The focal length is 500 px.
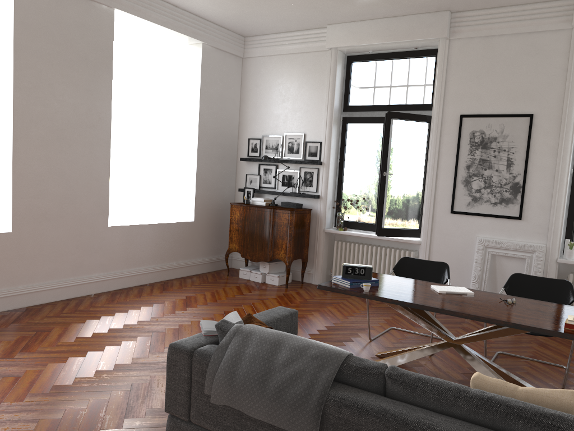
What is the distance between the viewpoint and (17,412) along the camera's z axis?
3.34 meters

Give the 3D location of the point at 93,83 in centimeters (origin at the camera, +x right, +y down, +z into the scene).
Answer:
(-240, -177, 618)

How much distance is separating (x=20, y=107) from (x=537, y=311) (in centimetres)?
551

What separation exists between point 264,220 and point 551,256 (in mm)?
3935

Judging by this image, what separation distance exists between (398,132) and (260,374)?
5097mm

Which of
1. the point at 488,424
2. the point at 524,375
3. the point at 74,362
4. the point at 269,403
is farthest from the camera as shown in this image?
the point at 524,375

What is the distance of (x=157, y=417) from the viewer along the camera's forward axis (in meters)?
3.40

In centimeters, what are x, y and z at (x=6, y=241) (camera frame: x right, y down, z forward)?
(-309, 17, 548)

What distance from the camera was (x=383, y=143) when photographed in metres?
6.94

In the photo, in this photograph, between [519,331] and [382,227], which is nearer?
[519,331]

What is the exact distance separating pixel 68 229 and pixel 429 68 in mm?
5363

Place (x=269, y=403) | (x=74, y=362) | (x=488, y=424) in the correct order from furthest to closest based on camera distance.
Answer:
(x=74, y=362), (x=269, y=403), (x=488, y=424)

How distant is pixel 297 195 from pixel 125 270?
2.83 meters

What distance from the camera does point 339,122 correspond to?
790 centimetres

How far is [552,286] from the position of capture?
487 cm

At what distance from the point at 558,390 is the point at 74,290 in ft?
18.3

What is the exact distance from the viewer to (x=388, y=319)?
6231 millimetres

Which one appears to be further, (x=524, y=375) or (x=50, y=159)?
(x=50, y=159)

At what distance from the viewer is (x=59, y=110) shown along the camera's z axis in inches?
230

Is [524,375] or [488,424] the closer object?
[488,424]

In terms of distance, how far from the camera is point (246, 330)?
2.91 meters

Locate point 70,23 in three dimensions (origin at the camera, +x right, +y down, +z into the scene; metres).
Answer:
(-2.54, -2.37, 5.83)

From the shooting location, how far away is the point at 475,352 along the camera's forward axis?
14.0ft
